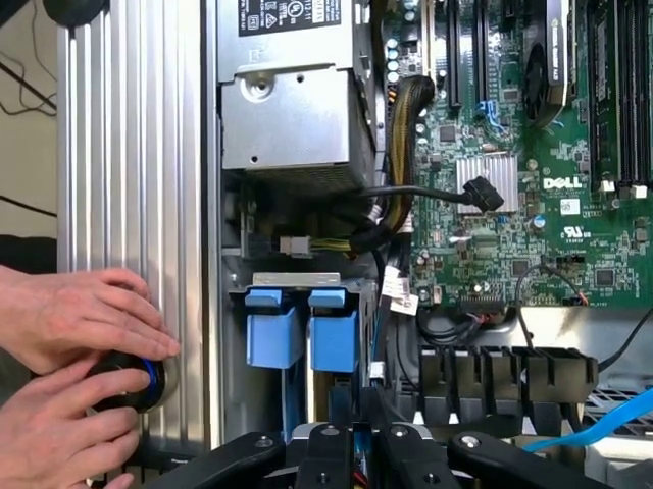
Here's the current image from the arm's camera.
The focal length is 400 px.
| camera-to-silver power supply seen at (290, 116) distance | 19.2 cm |
| sensor-to-point at (631, 267) distance | 29.5 cm |
| the point at (548, 114) range from camera | 25.7 cm |
| measured depth of the point at (478, 179) | 26.6 cm |
